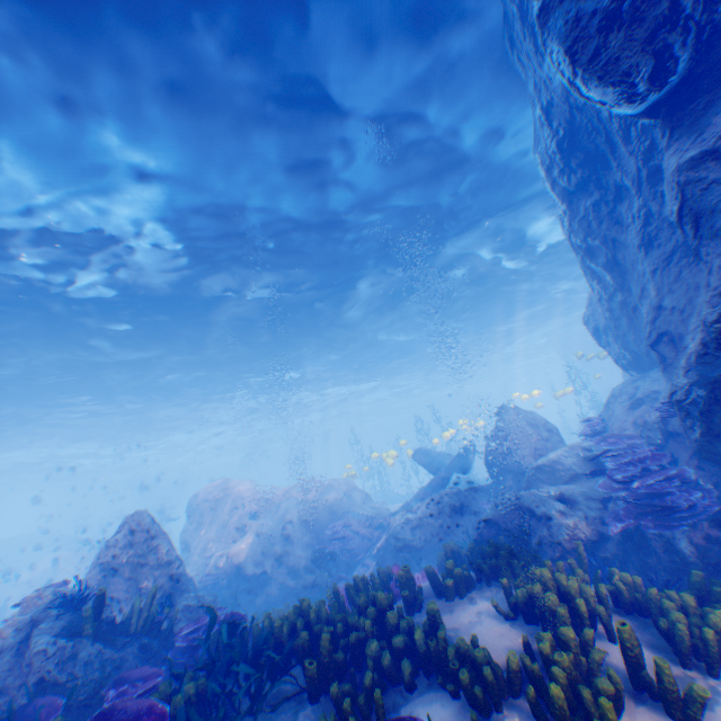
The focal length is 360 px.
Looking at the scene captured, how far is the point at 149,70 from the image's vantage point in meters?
7.26

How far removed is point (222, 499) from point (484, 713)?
19117 mm

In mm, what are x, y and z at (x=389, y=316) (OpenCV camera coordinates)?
(1837, -2845, 23047)

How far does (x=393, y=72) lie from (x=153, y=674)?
40.4ft

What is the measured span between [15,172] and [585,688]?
1390cm

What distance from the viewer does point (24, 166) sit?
841 cm

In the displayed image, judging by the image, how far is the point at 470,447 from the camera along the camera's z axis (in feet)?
61.4

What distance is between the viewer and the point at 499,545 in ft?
23.7

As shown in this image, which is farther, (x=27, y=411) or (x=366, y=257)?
(x=27, y=411)

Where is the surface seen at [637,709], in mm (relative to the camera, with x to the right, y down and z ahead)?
(2872, 3621, 3744)

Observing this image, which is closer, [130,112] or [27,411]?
[130,112]

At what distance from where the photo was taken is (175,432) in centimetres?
3928

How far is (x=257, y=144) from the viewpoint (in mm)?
9406

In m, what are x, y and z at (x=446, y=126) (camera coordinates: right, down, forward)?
(2.48, -6.73, 10.38)

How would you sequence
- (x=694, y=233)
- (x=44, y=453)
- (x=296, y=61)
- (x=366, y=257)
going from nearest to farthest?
(x=694, y=233), (x=296, y=61), (x=366, y=257), (x=44, y=453)

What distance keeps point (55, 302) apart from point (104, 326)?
2.45 meters

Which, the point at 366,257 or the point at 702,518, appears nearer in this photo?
the point at 702,518

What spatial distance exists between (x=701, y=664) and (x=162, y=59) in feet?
41.5

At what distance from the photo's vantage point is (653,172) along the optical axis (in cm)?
695

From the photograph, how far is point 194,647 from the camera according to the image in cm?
639

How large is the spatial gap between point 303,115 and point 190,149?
295 centimetres

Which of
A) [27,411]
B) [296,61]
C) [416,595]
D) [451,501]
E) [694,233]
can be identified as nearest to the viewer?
[694,233]

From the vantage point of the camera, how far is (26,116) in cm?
748
